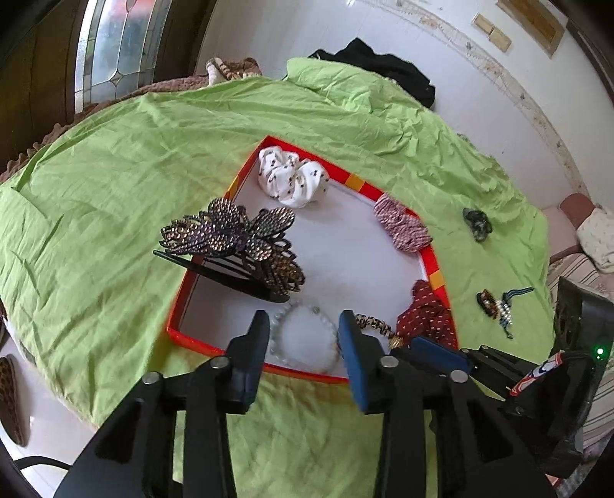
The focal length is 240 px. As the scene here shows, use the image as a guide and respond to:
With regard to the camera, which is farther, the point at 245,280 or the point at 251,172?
the point at 251,172

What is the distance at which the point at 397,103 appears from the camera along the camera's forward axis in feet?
1.73

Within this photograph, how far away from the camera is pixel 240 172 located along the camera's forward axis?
0.688 feet

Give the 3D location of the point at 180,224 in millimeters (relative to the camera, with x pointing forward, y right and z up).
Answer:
(134, -79, 20)

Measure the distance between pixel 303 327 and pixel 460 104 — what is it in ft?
3.23

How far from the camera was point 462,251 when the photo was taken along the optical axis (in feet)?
1.35

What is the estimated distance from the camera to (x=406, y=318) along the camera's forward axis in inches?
8.00

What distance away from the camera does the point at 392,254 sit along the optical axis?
28.4 centimetres

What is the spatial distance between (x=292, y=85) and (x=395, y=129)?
28.3 cm

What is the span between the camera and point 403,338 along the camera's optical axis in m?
0.19

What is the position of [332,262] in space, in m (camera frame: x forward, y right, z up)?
(0.229, 0.026, -0.006)

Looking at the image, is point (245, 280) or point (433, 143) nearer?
point (245, 280)

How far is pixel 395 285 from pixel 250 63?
0.74 metres

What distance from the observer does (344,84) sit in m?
0.50

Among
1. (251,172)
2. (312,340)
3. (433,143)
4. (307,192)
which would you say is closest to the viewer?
(312,340)

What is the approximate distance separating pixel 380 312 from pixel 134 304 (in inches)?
8.28

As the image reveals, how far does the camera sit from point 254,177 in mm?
252

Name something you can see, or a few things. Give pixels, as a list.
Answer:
- pale bead bracelet [303, 341]
